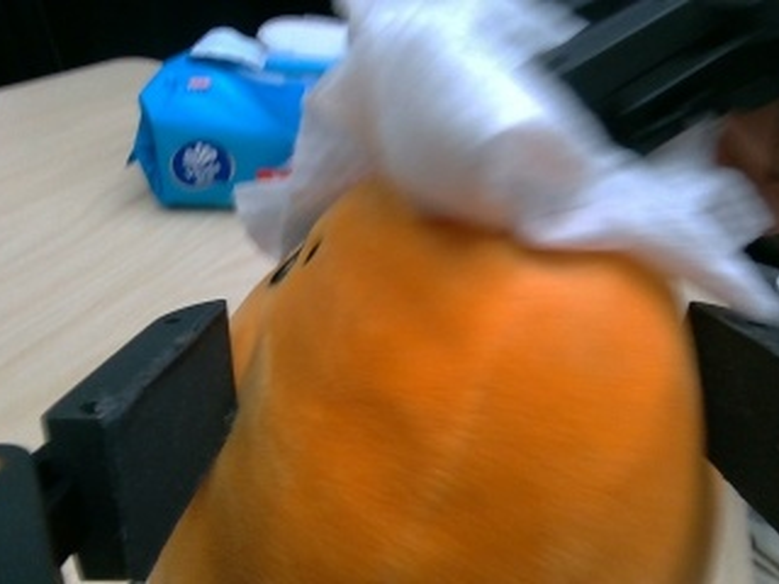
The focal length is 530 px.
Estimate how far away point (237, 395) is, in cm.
8.9
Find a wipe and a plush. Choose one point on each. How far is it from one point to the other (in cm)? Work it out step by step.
Wipe: at (439, 113), depth: about 7.7 cm
Plush: at (466, 444), depth: about 6.7 cm
Difference across the image: about 4.5 cm
Depth difference = 7.7 - 6.7 = 1.0 cm
Total distance = sqrt(difference across the image^2 + depth difference^2) = sqrt(4.5^2 + 1.0^2) = 4.6 cm
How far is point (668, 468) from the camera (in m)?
0.073
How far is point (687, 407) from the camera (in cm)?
7.9
